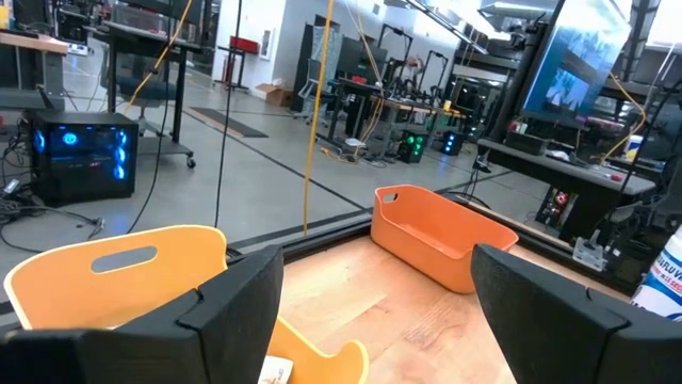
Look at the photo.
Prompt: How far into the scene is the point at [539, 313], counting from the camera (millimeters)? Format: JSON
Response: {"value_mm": 74}

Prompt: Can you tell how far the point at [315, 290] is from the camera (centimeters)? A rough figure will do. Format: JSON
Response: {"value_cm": 39}

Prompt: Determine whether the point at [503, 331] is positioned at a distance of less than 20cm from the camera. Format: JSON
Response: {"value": true}

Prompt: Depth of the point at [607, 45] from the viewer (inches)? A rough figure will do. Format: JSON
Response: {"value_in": 43}

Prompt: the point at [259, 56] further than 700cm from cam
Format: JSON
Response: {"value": false}

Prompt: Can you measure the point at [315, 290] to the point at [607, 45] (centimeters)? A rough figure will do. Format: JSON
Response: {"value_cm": 126}

